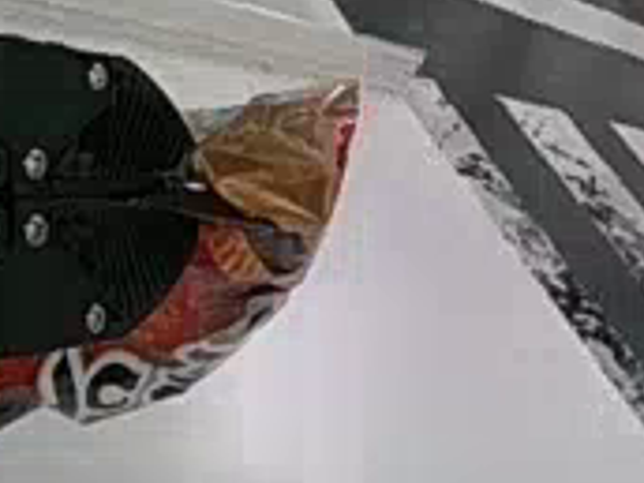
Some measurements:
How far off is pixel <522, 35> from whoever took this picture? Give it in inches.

144.5

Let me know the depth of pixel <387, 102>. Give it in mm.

709

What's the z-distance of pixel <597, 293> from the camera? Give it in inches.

88.7

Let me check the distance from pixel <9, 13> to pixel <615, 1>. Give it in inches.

220.1

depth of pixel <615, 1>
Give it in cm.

540.8

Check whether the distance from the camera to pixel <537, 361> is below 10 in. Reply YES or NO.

NO

